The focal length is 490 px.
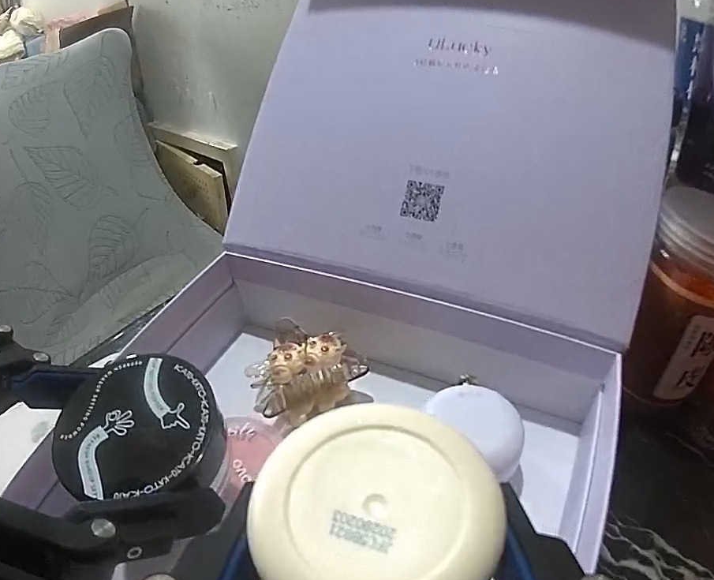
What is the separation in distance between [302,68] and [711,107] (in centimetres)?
22.6

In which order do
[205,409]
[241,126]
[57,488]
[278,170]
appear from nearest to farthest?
[205,409], [57,488], [278,170], [241,126]

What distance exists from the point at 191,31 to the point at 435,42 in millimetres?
706

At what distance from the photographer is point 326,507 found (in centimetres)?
8.5

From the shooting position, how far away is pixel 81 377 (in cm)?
17.2

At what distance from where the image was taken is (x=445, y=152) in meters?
0.230

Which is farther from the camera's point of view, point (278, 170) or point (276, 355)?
point (278, 170)

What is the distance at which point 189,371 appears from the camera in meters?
0.171

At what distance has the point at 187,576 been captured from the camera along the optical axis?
74mm

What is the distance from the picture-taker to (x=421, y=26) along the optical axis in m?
0.240

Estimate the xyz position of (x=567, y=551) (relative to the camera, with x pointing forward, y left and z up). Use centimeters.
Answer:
(7.9, -4.2, -5.0)

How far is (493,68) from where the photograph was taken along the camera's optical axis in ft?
0.734

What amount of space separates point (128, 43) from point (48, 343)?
55.7 cm

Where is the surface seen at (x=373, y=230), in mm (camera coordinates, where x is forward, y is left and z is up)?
(242, -8, 30)

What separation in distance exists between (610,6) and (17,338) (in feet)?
2.796

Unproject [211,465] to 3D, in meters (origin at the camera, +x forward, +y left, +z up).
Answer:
(0.149, 0.049, -0.057)

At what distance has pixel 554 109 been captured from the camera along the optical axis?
211 millimetres

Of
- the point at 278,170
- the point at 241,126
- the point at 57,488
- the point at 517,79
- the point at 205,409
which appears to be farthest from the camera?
the point at 241,126

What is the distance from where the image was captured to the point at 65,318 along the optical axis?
71.3 cm

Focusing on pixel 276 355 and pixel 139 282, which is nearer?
pixel 276 355

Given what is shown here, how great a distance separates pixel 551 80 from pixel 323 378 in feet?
0.617

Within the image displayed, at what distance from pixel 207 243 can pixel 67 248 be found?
0.873 ft
